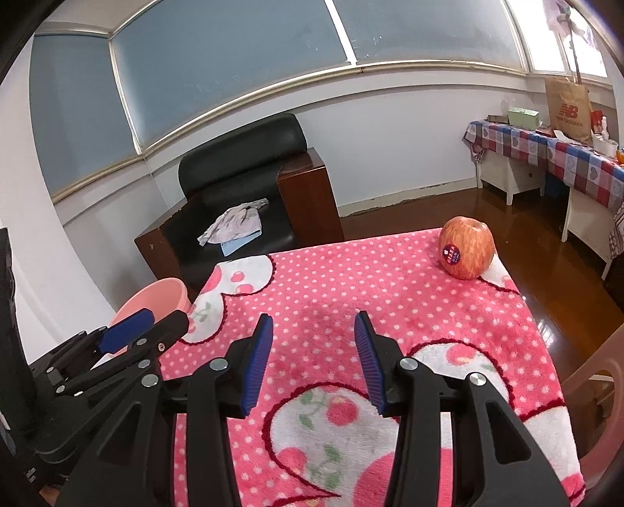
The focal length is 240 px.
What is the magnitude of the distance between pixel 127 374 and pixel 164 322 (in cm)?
6.4

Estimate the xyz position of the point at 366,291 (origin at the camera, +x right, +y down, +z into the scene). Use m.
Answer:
(0.072, 0.047, 0.319)

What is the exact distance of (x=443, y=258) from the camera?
278 mm

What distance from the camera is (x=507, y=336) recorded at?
0.591ft

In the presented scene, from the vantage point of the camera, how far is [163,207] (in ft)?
5.073

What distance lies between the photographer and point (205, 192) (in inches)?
51.12

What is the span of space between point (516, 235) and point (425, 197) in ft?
2.508

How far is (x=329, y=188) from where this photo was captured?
0.822 meters

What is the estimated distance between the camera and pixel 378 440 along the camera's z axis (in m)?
0.156

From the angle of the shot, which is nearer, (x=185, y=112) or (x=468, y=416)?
(x=468, y=416)

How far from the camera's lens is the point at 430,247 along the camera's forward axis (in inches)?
13.49

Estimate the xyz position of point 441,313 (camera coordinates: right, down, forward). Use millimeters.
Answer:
(149, 66, 247)

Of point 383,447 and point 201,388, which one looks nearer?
point 201,388

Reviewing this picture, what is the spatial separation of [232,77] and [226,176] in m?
0.676

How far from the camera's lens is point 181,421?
0.204 meters

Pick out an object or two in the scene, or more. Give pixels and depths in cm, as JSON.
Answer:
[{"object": "apple", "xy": [466, 248], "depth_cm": 24.6}]

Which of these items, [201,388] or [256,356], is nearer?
[201,388]

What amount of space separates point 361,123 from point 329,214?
2.854ft
